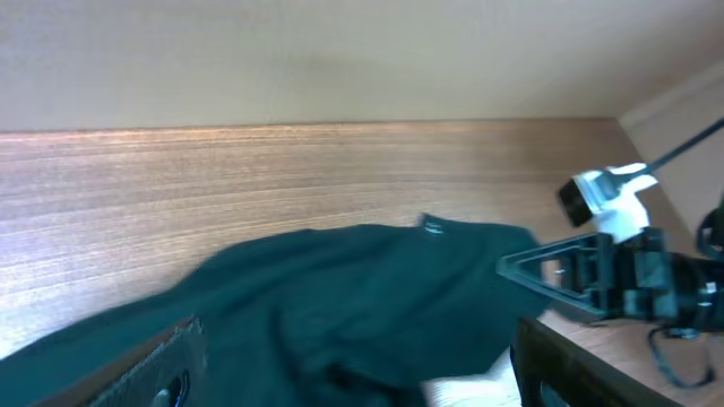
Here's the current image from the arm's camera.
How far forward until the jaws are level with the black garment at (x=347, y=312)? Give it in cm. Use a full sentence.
The fingertips would draw even with the black garment at (x=347, y=312) after a forward move of 24.1 cm.
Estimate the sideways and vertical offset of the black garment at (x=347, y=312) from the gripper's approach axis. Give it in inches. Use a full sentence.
The sideways and vertical offset from the gripper's axis to the black garment at (x=347, y=312) is 0.6 in left and 8.4 in down.
